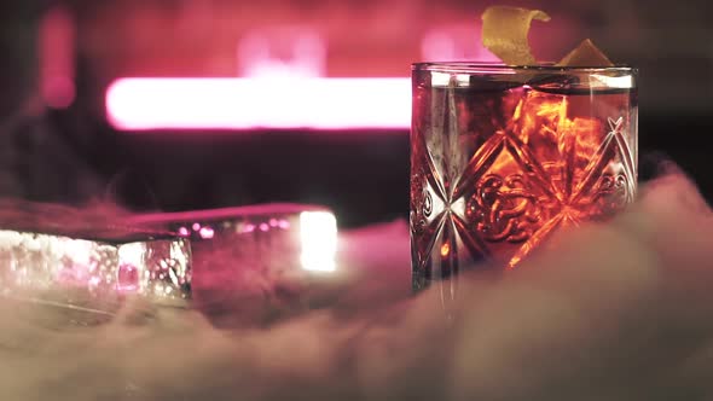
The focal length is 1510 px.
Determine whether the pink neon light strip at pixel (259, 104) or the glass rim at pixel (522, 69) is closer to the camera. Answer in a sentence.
Comparing how far the pink neon light strip at pixel (259, 104) and the glass rim at pixel (522, 69) are from the camera, the nearer is the glass rim.

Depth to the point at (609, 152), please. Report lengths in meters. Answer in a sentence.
The point at (609, 152) has a depth from the camera of 0.533 m.

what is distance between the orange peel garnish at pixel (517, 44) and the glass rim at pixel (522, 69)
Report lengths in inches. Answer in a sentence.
The actual distance between the orange peel garnish at pixel (517, 44) and the glass rim at pixel (522, 69) is close to 1.7 in.

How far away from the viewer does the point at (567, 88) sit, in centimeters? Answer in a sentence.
Measured from the camera, the point at (567, 88) is 52.3 cm away.

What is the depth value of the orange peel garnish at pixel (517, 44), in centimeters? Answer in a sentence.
The depth of the orange peel garnish at pixel (517, 44) is 55.5 cm.

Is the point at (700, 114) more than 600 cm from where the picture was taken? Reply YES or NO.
NO

